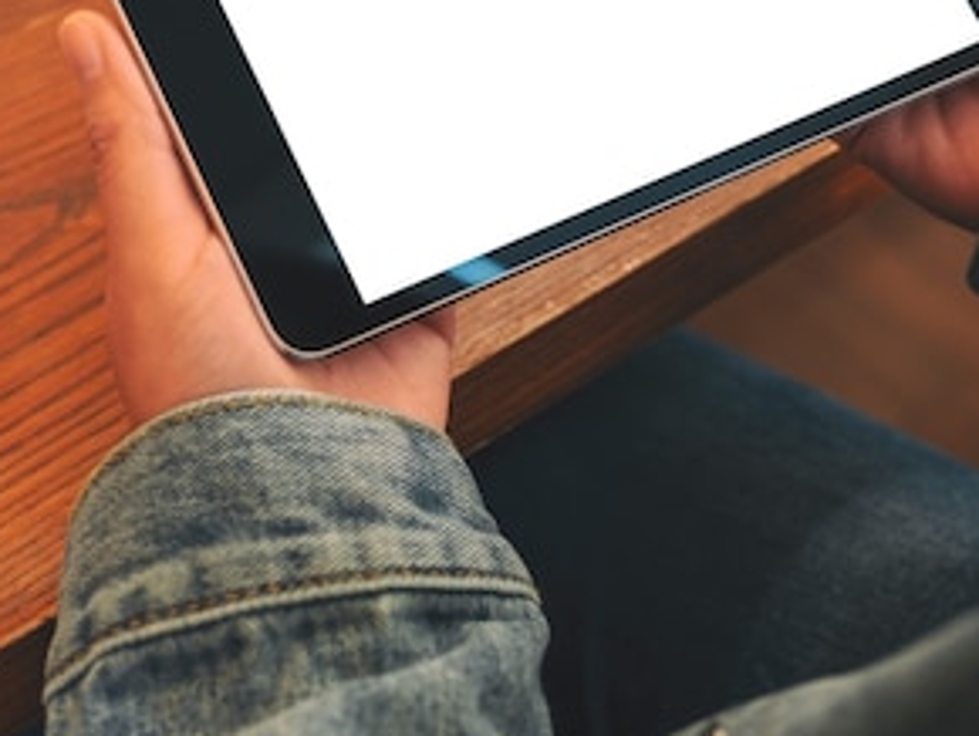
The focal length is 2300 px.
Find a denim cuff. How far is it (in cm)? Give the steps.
Position in the image: (268, 521)
Edges: (65, 558), (477, 491)
Span in pixels = sqrt((477 - 65)**2 + (558 - 491)**2) = 417 px
True span ~ 8.8 cm
Distance from the camera = focal length * true span / span in pixels = 2300 * 8.8 / 417 = 48.5 cm
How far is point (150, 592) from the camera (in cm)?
46.9
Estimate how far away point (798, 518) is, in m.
0.686
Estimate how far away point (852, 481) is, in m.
0.695
